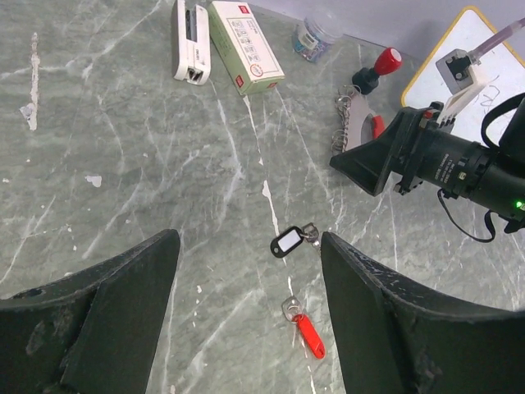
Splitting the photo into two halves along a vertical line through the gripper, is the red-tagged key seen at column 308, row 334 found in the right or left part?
right
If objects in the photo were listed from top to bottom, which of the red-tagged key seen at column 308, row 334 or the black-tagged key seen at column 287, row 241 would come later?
the red-tagged key
